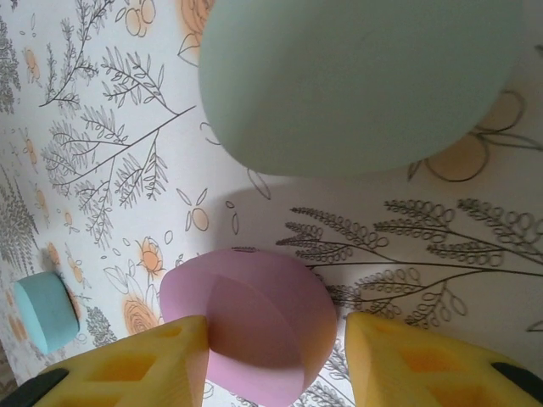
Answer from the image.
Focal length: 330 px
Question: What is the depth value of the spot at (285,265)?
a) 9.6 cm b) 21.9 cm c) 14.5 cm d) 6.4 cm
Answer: a) 9.6 cm

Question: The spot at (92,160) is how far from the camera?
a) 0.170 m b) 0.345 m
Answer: a) 0.170 m

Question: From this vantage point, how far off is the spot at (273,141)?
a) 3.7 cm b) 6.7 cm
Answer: b) 6.7 cm

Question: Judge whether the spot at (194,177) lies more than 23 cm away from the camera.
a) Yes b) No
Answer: b) No

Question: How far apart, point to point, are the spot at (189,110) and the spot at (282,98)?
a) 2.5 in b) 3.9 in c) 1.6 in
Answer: a) 2.5 in

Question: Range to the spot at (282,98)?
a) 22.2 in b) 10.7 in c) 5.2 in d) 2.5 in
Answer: d) 2.5 in

